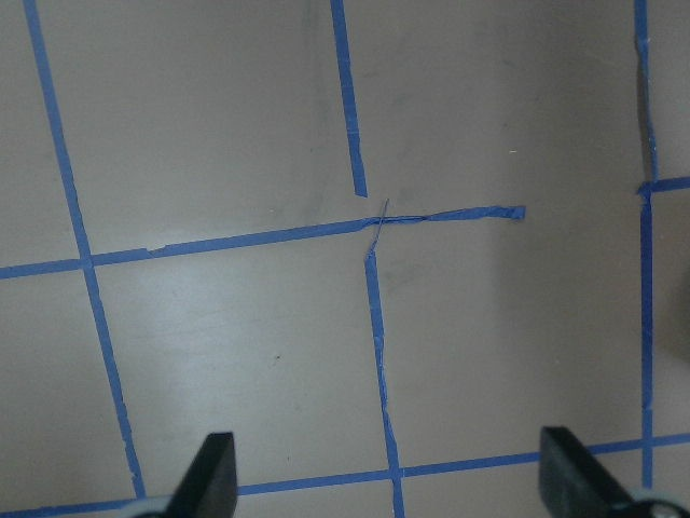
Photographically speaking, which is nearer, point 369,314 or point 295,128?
point 295,128

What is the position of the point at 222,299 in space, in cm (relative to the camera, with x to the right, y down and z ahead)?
(-10.9, 3.4, 44.1)

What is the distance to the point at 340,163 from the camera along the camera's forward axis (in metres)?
0.418

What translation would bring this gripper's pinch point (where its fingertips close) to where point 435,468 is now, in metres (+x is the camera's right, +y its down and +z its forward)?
(0.071, 0.138, 0.310)

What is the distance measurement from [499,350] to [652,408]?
155mm

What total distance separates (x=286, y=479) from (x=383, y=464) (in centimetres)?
9.3

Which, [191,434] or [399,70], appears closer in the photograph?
[399,70]

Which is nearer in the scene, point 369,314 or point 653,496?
point 369,314

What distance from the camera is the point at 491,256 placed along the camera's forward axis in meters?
0.432

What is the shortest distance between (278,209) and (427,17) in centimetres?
19.5

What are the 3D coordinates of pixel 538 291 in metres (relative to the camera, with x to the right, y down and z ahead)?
(0.168, 0.027, 0.437)

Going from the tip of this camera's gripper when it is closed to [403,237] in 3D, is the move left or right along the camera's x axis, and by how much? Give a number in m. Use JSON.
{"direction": "right", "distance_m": 0.037}

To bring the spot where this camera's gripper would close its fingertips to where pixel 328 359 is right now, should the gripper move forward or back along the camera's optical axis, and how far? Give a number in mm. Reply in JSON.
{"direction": "forward", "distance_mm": 290}

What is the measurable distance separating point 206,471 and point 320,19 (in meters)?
0.366

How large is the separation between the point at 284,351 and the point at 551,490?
13.08 inches

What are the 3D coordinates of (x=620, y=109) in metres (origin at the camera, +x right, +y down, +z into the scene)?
(0.224, -0.124, 0.408)

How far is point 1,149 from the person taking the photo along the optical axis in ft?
1.370

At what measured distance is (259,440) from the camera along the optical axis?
466 millimetres

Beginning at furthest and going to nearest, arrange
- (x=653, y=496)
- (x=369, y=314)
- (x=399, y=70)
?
(x=653, y=496)
(x=369, y=314)
(x=399, y=70)

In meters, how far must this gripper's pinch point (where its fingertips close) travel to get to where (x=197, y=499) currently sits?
0.067

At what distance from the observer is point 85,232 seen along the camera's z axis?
0.430 meters

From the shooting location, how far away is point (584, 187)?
0.420 m

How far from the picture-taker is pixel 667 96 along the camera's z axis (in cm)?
40.5

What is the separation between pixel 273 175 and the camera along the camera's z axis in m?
0.420

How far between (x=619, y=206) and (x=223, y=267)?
342 mm

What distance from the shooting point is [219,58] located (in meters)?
0.403

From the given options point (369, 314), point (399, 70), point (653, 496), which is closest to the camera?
point (399, 70)
